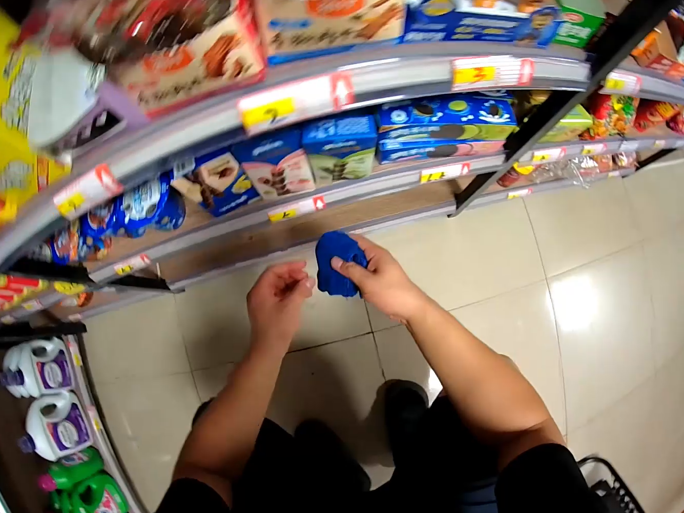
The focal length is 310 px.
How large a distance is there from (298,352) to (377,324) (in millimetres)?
243

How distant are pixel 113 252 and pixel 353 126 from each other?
0.500 m

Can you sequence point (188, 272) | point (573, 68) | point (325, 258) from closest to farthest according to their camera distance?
point (573, 68) → point (325, 258) → point (188, 272)

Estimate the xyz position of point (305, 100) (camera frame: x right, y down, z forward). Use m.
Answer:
(-0.031, -0.131, 0.239)

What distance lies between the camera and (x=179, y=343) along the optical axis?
0.899 m

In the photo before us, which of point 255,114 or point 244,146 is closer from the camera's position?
point 255,114

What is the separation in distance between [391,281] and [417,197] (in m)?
0.443

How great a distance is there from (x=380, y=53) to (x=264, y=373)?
41.7cm

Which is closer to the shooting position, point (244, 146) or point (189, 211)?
point (244, 146)

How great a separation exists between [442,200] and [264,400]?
659 millimetres

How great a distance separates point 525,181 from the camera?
0.786m

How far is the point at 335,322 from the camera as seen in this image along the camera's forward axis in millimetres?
892

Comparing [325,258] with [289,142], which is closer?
[289,142]

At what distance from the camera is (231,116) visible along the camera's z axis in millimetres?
234

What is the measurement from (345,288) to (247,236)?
0.436 m

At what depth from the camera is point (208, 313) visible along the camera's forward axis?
91.6 cm

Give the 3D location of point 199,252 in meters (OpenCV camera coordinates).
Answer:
(-0.399, -0.013, 0.819)

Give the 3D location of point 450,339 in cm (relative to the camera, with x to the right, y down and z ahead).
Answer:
(13.9, 10.6, 37.6)

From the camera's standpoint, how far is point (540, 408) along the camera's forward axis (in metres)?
0.313

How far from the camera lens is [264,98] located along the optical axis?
22.9 cm

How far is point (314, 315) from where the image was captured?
2.954ft

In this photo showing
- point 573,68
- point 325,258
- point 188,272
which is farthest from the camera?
point 188,272

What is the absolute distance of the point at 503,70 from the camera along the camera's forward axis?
235 millimetres
